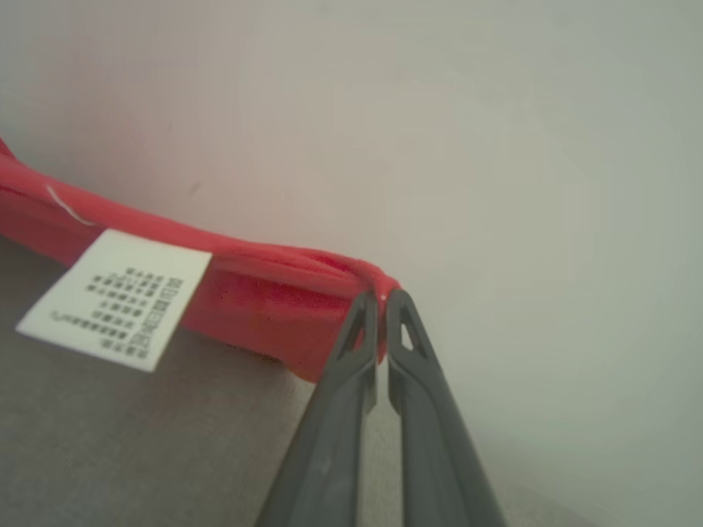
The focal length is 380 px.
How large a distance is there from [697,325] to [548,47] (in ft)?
0.820

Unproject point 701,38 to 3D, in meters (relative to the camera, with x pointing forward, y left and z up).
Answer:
(0.207, -0.211, 0.138)

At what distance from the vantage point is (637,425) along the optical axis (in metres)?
0.323

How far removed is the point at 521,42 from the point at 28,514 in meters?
0.324

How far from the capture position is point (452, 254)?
302mm

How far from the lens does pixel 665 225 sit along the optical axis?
252mm

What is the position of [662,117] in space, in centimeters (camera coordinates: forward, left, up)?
(22.9, -20.3, 9.7)

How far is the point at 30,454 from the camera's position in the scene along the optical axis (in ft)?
0.443

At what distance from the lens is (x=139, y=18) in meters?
0.290

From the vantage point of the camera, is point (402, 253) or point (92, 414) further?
point (402, 253)

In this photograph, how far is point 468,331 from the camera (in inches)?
12.86

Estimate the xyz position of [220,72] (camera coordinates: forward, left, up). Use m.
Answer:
(0.291, 0.093, 0.137)

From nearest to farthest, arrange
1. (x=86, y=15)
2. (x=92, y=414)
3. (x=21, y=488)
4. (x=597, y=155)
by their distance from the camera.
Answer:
1. (x=21, y=488)
2. (x=92, y=414)
3. (x=597, y=155)
4. (x=86, y=15)

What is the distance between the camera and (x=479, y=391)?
1.146 feet

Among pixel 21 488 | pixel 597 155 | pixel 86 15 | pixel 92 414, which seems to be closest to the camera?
pixel 21 488

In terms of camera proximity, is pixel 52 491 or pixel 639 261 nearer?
pixel 52 491

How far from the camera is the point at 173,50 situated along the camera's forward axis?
11.53 inches

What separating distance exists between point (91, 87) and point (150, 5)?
0.083 metres

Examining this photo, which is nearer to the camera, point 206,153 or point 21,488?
point 21,488

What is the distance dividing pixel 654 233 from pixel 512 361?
0.154 m

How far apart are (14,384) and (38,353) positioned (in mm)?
18

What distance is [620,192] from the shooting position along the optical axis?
0.252 meters

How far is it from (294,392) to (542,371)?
0.770 ft
